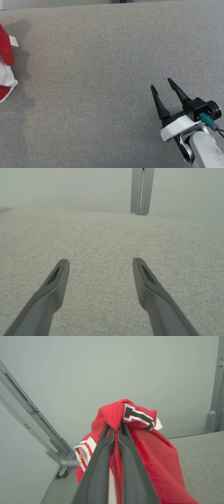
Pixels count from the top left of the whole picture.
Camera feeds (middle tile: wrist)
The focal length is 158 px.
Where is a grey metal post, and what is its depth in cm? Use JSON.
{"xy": [144, 173], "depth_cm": 57.1}
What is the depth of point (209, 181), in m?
0.510
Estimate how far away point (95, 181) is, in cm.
65.6
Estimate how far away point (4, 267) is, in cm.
23.7
